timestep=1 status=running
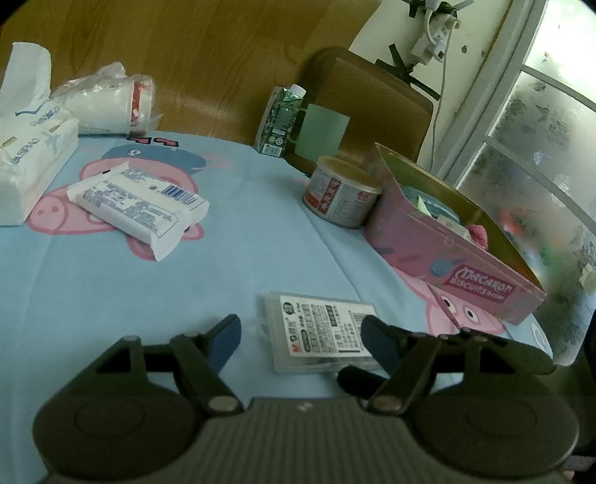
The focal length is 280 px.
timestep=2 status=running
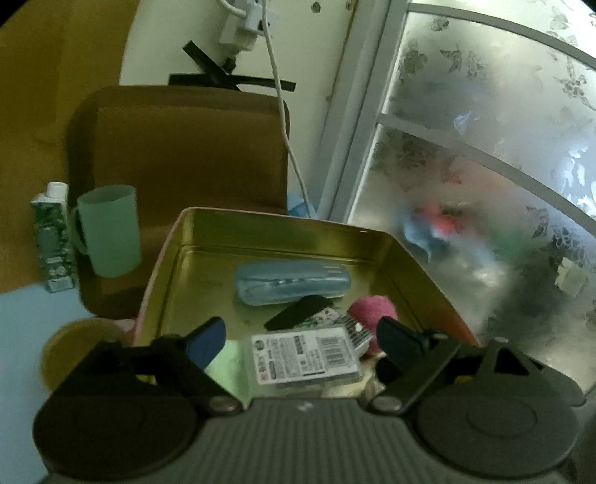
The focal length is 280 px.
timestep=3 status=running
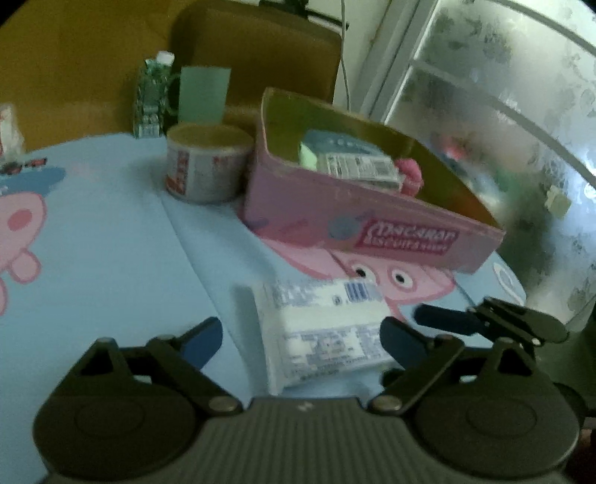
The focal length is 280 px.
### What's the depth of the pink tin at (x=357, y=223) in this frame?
9.0 in

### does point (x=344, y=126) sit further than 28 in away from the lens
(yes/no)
no

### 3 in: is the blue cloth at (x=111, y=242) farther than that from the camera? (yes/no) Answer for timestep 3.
yes

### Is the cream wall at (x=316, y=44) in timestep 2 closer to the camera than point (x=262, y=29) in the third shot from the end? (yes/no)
no

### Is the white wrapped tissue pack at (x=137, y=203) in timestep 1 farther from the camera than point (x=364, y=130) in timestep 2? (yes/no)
no

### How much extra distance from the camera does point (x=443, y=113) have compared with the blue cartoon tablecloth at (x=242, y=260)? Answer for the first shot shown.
16.4 in

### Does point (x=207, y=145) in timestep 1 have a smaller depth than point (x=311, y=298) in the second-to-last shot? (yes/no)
no

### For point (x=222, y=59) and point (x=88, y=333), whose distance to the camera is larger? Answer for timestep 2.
point (x=222, y=59)

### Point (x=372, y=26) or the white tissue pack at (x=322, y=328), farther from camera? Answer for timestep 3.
point (x=372, y=26)

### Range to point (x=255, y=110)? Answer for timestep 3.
18.2 in

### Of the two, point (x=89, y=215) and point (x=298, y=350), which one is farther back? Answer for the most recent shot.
point (x=89, y=215)

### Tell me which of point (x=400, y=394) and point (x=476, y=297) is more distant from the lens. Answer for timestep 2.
point (x=476, y=297)

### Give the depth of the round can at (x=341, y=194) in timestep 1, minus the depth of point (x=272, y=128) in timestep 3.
-5.4 in

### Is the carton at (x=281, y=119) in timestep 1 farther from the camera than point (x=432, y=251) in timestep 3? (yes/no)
yes

